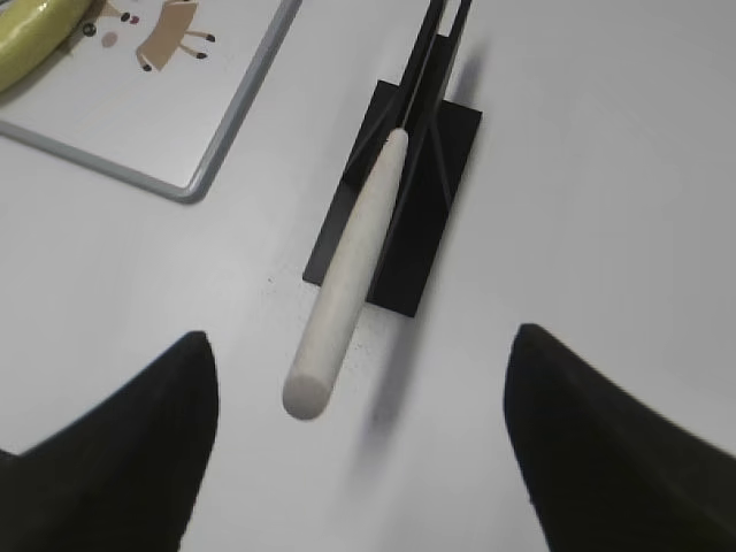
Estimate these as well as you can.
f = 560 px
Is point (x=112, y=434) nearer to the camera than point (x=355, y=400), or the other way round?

The nearer one is point (x=112, y=434).

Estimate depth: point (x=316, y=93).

Maybe 41.0 centimetres.

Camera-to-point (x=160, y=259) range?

I'd say 37.7 centimetres.

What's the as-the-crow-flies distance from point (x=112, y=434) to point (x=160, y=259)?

They're about 31.6 centimetres apart.

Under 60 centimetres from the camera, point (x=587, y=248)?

Yes

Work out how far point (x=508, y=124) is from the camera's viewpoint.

Somewhere near 40.6 centimetres.

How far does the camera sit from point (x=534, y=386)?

The depth is 10.5 centimetres.

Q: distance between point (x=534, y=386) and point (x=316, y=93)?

I'd say 34.4 centimetres.

